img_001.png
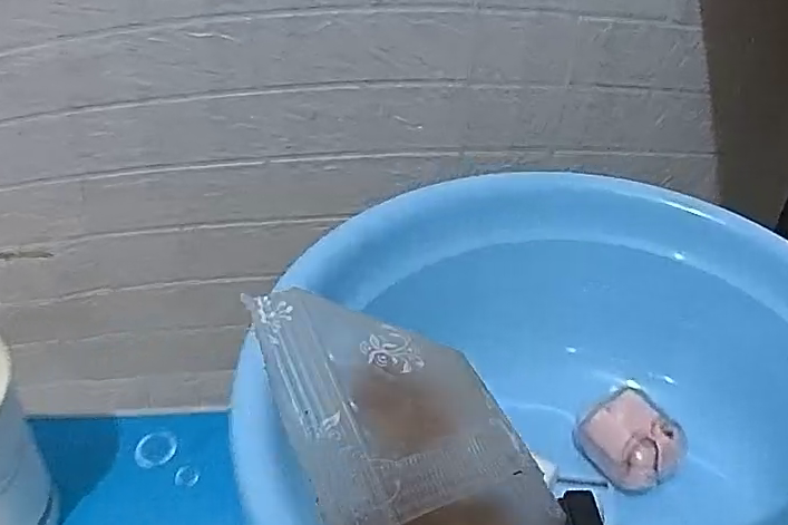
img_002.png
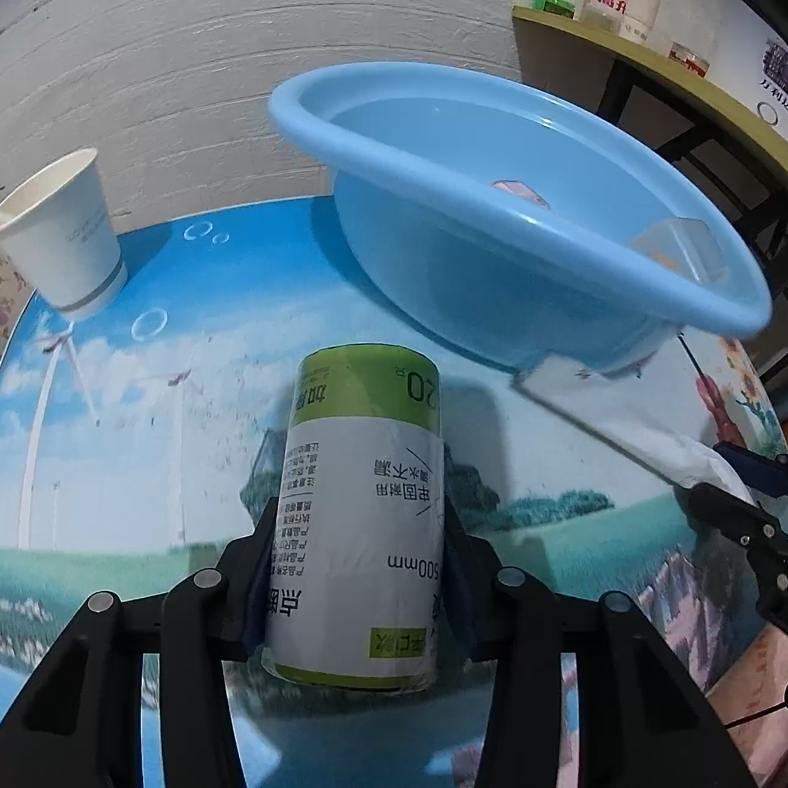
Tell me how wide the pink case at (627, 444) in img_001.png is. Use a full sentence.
The pink case at (627, 444) in img_001.png is approximately 1.8 inches in width.

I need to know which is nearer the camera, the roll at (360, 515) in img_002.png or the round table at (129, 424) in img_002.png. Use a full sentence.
Out of the roll at (360, 515) in img_002.png and the round table at (129, 424) in img_002.png, closest to the camera is the roll.

